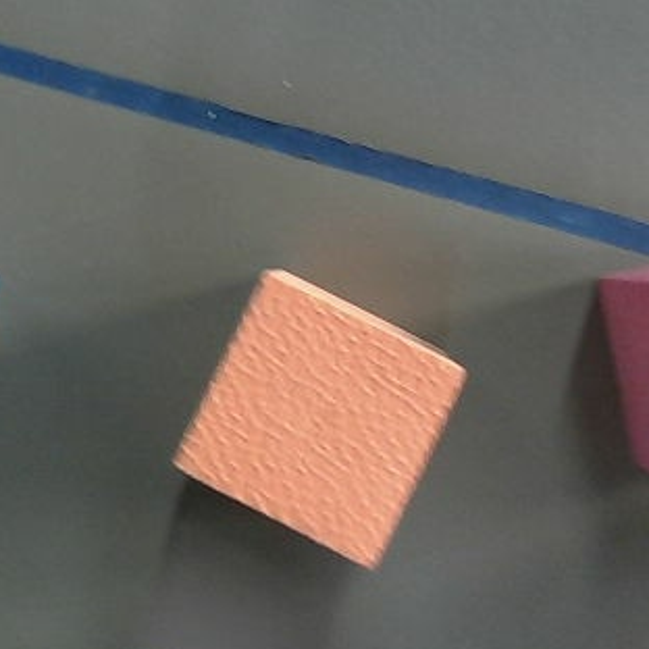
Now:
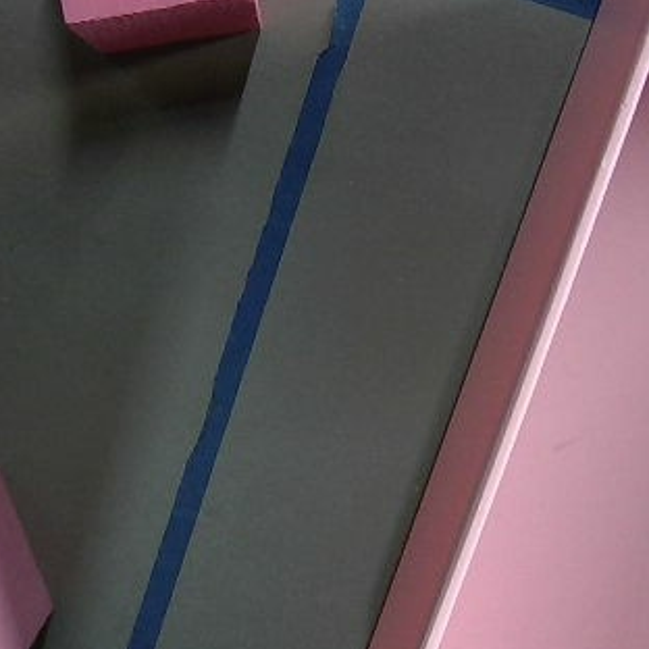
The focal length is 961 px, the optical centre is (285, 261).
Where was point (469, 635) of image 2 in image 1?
out of view
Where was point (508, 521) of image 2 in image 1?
out of view
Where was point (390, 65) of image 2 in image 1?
out of view
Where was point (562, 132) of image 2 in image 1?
out of view
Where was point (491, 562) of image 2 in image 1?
out of view
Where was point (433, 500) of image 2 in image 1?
out of view
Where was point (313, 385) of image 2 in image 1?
out of view
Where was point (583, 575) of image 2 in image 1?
out of view
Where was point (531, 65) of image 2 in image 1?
out of view
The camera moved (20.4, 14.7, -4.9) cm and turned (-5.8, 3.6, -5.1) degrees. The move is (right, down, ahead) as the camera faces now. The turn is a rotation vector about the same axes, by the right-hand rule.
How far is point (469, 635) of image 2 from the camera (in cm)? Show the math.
Match in image 1: out of view, so can't triangulate
Depth by eye ≈ 36.6 cm
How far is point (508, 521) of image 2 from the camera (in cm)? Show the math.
Match in image 1: out of view, so can't triangulate
Depth by eye ≈ 36.3 cm
